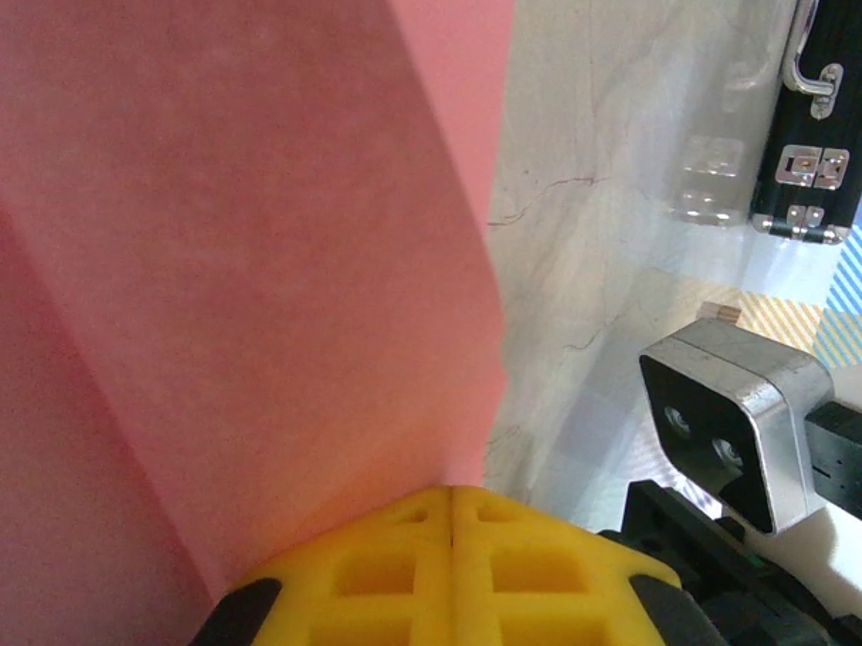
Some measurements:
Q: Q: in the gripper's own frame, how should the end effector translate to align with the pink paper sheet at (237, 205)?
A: left 2.2cm, up 5.7cm
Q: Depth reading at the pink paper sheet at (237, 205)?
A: 5.6cm
